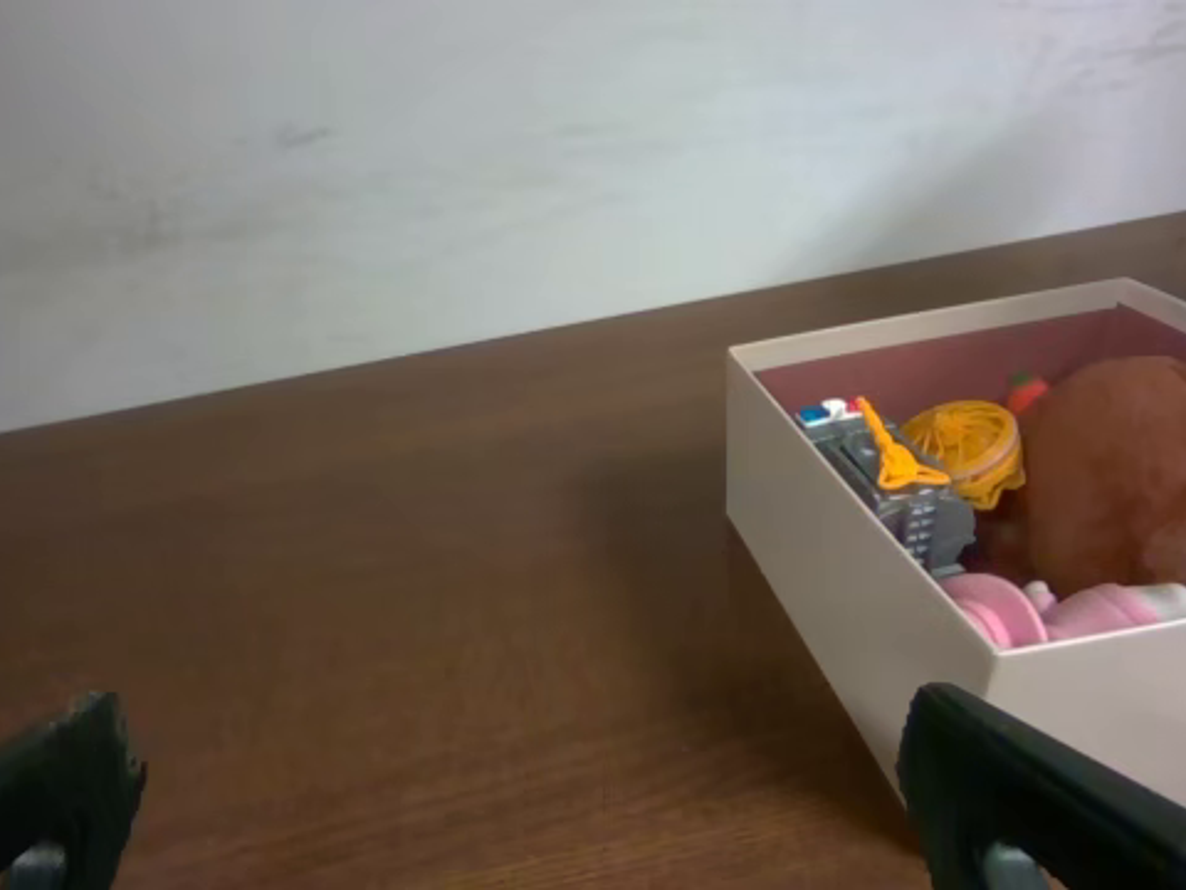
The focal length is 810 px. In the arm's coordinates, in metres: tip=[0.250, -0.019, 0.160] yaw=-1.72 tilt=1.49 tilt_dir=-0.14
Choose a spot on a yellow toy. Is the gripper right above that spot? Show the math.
Yellow toy: at (964, 431)
Going straight down, the gripper lands: below the picture
Error right in the picture ≈ 0.170 m
Error up in the picture ≈ 0.225 m
Picture right, in the arm's axes = (cos(yaw), sin(yaw)) = (cos(-1.72), sin(-1.72)) = (-0.149, -0.989)
Picture up, in the arm's axes = (-sin(yaw), cos(yaw)) = (0.989, -0.149)
Move = error right · picture right + error up · picture up = 0.170 · (-0.149, -0.989) + 0.225 · (0.989, -0.149) = (0.197, -0.202) m
Goal = tip + move = (0.250, -0.019) + (0.197, -0.202) = (0.447, -0.221) m
Distance to move = √(0.197² + (-0.202)²) = 0.282 m
Lined up (within 0.02 m)? 0.282 ≥ 0.02, so no
